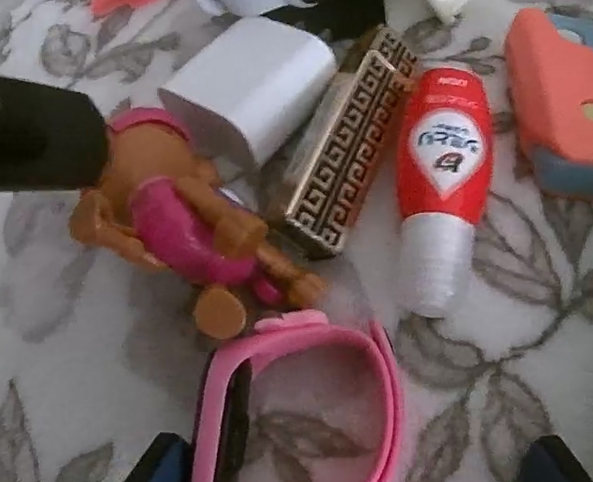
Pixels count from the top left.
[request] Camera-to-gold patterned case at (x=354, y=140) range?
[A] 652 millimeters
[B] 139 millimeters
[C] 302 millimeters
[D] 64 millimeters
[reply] B
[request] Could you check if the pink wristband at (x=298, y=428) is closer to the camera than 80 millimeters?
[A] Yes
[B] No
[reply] B
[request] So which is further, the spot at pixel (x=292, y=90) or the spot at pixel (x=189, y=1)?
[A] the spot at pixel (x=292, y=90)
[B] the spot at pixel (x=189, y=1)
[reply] B
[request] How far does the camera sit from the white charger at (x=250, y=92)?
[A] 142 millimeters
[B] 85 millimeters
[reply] A
